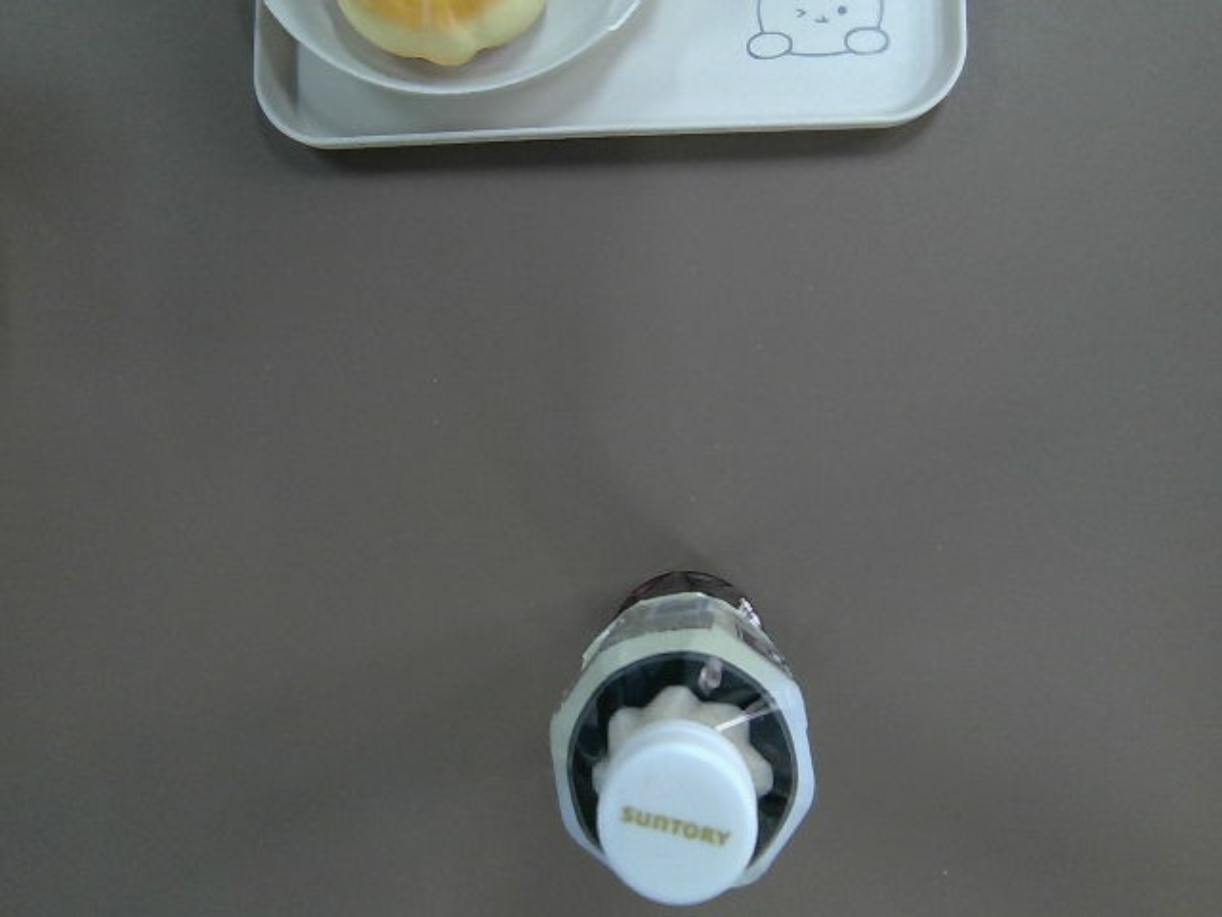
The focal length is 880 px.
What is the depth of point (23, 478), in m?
0.405
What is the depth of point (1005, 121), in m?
0.375
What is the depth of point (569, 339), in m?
0.386
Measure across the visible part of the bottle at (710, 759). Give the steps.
Physical span: about 6.1 cm
Edges: (583, 660), (795, 826)
Span in pixels = sqrt((795 - 583)^2 + (826 - 660)^2) = 269 px
